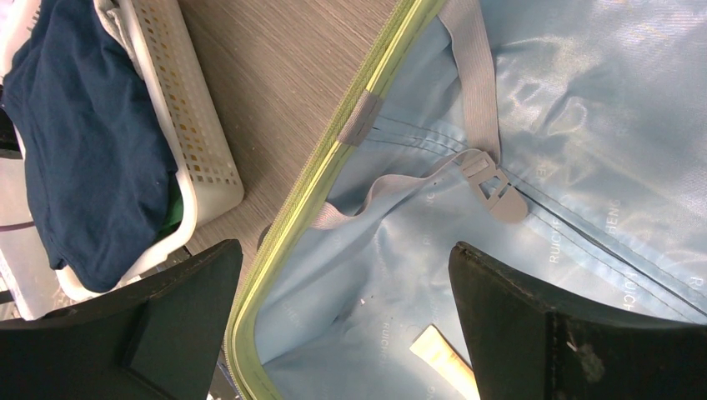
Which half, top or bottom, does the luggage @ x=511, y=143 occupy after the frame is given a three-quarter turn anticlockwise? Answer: Bottom
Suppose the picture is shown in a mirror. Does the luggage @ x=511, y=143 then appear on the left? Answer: Yes
